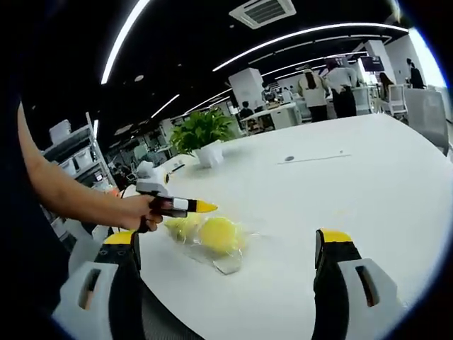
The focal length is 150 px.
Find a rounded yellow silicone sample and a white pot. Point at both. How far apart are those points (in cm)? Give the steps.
Rounded yellow silicone sample: pixel (219, 234), depth: about 27.3 cm
White pot: pixel (209, 155), depth: about 81.5 cm
Offset across the image: about 21.4 cm
Depth offset = 81.5 - 27.3 = 54.2 cm
Total distance = sqrt(offset across the image^2 + depth offset^2) = sqrt(21.4^2 + 54.2^2) = 58.3 cm
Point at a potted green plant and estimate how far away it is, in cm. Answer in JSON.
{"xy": [199, 134], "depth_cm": 70.8}
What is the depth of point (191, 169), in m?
1.006
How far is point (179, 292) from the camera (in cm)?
19.5
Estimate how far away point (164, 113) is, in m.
5.233
